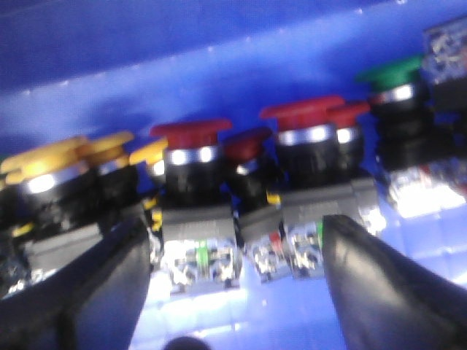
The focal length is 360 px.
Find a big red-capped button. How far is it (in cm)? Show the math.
Position in the image: (307, 113)
Edge pixels: (300, 100), (306, 127)
Size in the image = sqrt((306 - 300)**2 + (127 - 100)**2) = 28 px
Real size ~ 1.2 cm
Distance from the camera = focal length * real size / size in the image = 360 * 1.2 / 28 = 15.4 cm
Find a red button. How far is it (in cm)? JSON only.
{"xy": [244, 146], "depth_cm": 17.9}
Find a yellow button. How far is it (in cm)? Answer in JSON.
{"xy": [151, 153], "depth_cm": 18.3}
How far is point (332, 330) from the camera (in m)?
0.221
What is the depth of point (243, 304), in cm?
22.3
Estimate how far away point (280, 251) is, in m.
0.186
